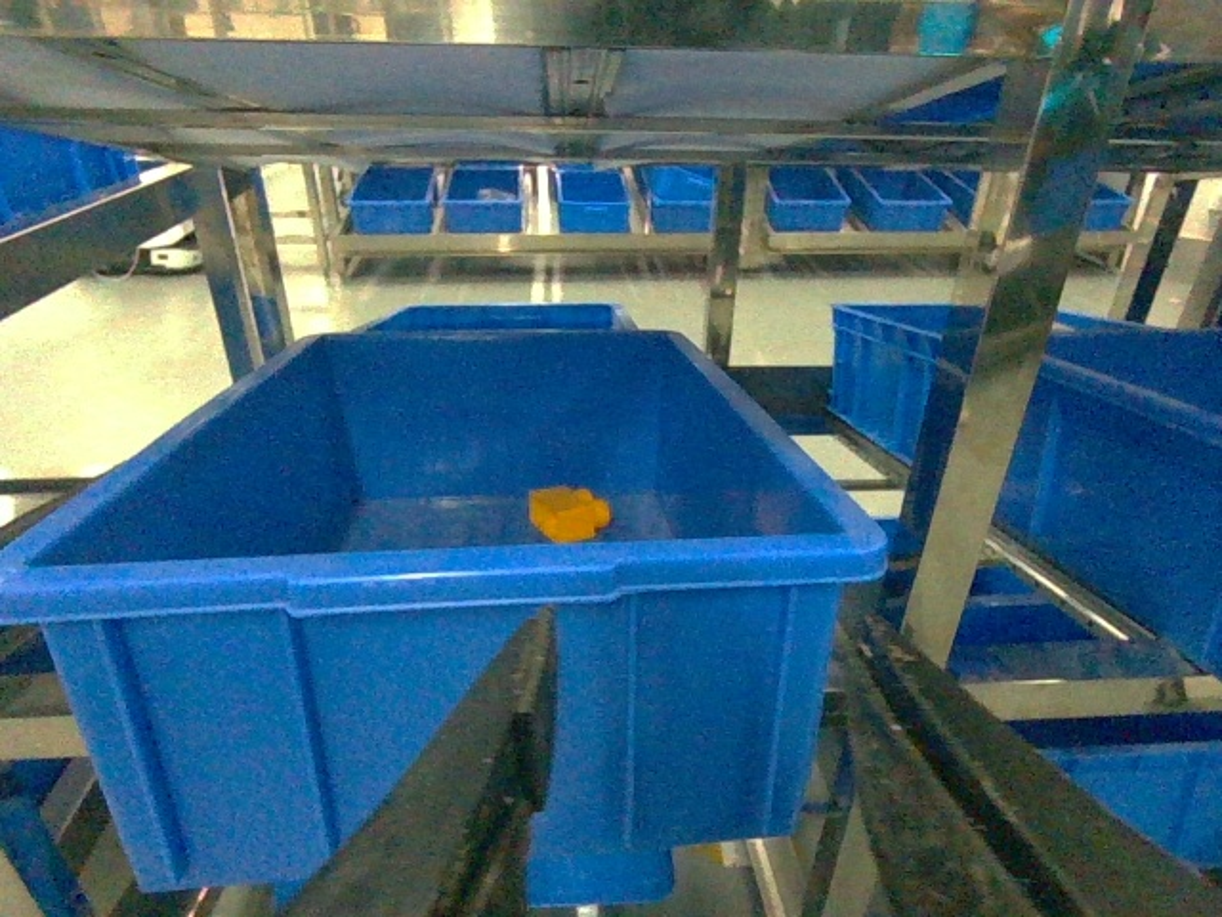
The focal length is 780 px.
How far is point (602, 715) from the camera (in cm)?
32.9
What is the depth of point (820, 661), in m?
0.336
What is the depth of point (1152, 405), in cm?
53.3
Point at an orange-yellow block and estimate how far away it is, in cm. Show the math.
Location: (569, 514)
Opposite edges: (529, 514), (611, 514)
Size in the image = 611 - 529 = 82 px
Physical size ≈ 7.6 cm
Depth = focal length * physical size / size in the image = 780 * 7.6 / 82 = 72.3 cm
